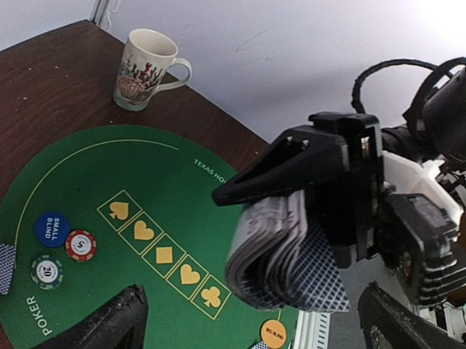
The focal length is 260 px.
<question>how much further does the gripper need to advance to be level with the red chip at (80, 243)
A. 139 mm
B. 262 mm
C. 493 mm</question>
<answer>A</answer>
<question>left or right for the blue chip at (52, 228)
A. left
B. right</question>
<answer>A</answer>
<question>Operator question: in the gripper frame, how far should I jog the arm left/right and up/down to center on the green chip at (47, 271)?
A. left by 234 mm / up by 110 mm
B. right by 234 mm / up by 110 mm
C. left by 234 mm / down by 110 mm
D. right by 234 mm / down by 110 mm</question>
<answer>C</answer>
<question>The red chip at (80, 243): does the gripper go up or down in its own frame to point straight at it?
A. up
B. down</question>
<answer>B</answer>
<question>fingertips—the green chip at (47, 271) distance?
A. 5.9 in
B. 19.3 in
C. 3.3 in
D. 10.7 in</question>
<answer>D</answer>
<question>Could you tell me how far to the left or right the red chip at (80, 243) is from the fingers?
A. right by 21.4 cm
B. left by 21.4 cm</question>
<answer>B</answer>
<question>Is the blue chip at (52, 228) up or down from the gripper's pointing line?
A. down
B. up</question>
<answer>A</answer>
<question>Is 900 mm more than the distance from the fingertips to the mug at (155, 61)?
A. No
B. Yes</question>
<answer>B</answer>
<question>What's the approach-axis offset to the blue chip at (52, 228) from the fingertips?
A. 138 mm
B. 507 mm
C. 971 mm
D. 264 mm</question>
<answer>A</answer>
